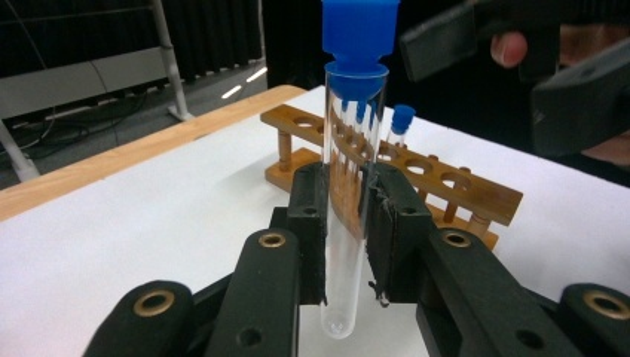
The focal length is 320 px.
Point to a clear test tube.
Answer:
(349,194)

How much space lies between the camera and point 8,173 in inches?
55.51

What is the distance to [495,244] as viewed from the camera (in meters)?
0.304

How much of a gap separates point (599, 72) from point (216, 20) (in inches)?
97.34

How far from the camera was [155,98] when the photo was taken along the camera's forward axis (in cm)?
203.9

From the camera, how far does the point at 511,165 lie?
0.412 metres

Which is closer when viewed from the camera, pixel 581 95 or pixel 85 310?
pixel 581 95

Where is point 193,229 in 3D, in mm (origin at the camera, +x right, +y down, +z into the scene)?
(-118, 50, 315)

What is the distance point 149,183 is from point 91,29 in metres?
1.778

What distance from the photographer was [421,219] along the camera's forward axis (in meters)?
0.071

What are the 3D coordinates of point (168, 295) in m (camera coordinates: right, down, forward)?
(-0.027, 0.022, 0.060)

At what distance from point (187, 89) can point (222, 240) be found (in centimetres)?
211.2

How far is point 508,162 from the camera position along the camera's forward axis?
0.418 metres

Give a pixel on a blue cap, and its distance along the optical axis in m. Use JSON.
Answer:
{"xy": [358, 37], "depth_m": 0.059}

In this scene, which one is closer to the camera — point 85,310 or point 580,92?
point 580,92

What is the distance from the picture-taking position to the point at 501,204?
22.5cm

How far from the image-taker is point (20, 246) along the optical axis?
0.294m

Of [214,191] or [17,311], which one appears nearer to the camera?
[17,311]

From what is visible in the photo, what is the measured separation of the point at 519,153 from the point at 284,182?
32.4 cm
